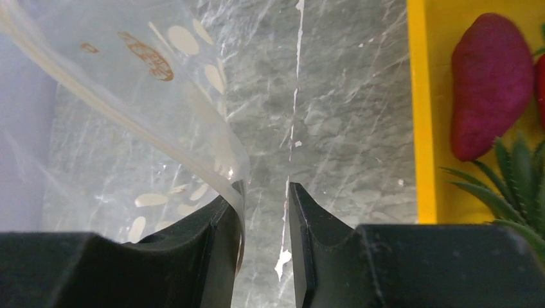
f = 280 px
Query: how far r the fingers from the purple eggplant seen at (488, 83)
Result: Something like 18 cm.
